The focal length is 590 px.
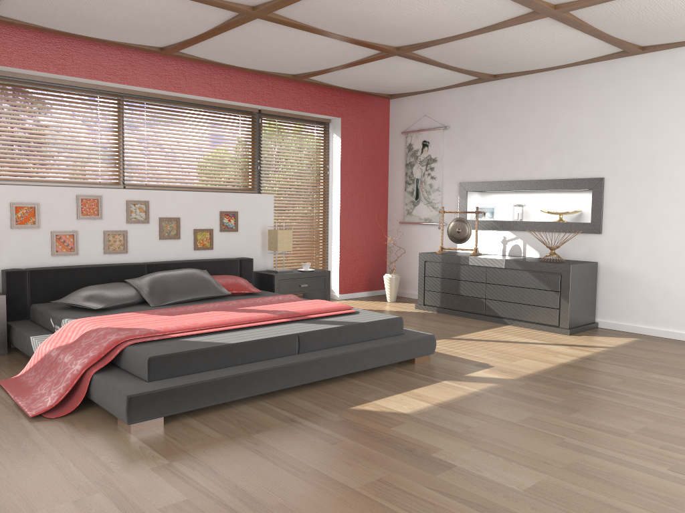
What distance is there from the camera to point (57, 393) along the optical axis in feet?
9.86

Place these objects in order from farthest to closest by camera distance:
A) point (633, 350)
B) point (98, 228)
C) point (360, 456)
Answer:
point (98, 228) → point (633, 350) → point (360, 456)

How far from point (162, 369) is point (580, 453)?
1987 millimetres

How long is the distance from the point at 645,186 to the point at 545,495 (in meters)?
3.77

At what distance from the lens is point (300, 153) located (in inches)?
262

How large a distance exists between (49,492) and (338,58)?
159 inches

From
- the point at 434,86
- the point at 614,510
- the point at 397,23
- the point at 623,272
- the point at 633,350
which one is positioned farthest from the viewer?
the point at 434,86

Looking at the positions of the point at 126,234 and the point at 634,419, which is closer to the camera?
the point at 634,419

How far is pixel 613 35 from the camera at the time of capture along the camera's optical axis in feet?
14.5

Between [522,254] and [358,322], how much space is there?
2.77 meters

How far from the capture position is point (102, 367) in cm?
304

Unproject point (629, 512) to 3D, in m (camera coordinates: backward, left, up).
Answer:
(-2.07, -1.00, -0.89)

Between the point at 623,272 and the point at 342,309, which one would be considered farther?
the point at 623,272

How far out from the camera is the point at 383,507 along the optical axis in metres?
2.08

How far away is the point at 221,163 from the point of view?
5996 mm

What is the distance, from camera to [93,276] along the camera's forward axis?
15.6 ft

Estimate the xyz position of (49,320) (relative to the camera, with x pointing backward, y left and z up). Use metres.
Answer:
(-4.09, 2.02, -0.44)

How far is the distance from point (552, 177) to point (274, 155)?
2.89 meters

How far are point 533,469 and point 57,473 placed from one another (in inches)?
74.1

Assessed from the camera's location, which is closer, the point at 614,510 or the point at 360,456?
the point at 614,510

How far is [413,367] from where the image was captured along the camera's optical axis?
395cm

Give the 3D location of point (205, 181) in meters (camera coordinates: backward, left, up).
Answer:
(-5.96, 1.37, 0.76)

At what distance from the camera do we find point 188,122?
580cm
